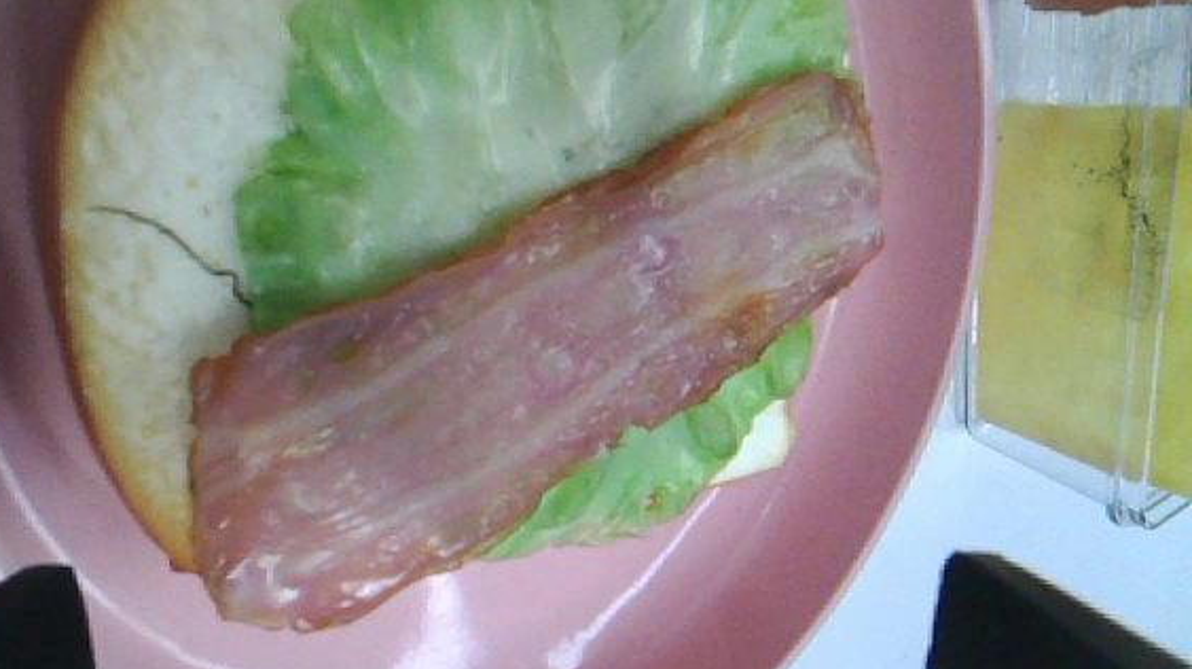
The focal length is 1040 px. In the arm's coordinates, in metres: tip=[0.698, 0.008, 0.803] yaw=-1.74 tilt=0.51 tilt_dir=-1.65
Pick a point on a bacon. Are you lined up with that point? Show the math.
Bacon: at (380, 437)
Where the gripper would land: (381, 506)
Error right in the image ≈ 0.000 m
Error up in the image ≈ 0.009 m
Image right, in the arm's axes = (cos(yaw), sin(yaw)) = (cos(-1.74), sin(-1.74)) = (-0.168, -0.986)
Image up, in the arm's axes = (-sin(yaw), cos(yaw)) = (0.986, -0.168)
Move = error right · image right + error up · image up = 0.000 · (-0.168, -0.986) + 0.009 · (0.986, -0.168) = (0.009, -0.002) m
Target = tip + move = (0.698, 0.008) + (0.009, -0.002) = (0.707, 0.006) m
Length of the move = √(0.009² + (-0.002)²) = 0.009 m
Lined up (within 0.02 m)? 0.009 < 0.02, so yes
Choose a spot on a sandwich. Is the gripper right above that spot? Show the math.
Sandwich: at (341, 106)
Where the gripper would land: (381, 506)
Error right in the image ≈ -0.001 m
Error up in the image ≈ 0.055 m
Image right, in the arm's axes = (cos(yaw), sin(yaw)) = (cos(-1.74), sin(-1.74)) = (-0.168, -0.986)
Image up, in the arm's axes = (-sin(yaw), cos(yaw)) = (0.986, -0.168)
Move = error right · image right + error up · image up = -0.001 · (-0.168, -0.986) + 0.055 · (0.986, -0.168) = (0.054, -0.008) m
Target = tip + move = (0.698, 0.008) + (0.054, -0.008) = (0.752, 0.000) m
Length of the move = √(0.054² + (-0.008)²) = 0.055 m
Lined up (within 0.02 m)? 0.055 ≥ 0.02, so no
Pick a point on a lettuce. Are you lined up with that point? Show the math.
Lettuce: at (498, 49)
Where the gripper would land: (381, 506)
Error right in the image ≈ 0.023 m
Error up in the image ≈ 0.063 m
Image right, in the arm's axes = (cos(yaw), sin(yaw)) = (cos(-1.74), sin(-1.74)) = (-0.168, -0.986)
Image up, in the arm's axes = (-sin(yaw), cos(yaw)) = (0.986, -0.168)
Move = error right · image right + error up · image up = 0.023 · (-0.168, -0.986) + 0.063 · (0.986, -0.168) = (0.058, -0.033) m
Target = tip + move = (0.698, 0.008) + (0.058, -0.033) = (0.756, -0.025) m
Length of the move = √(0.058² + (-0.033)²) = 0.067 m
Lined up (within 0.02 m)? 0.067 ≥ 0.02, so no
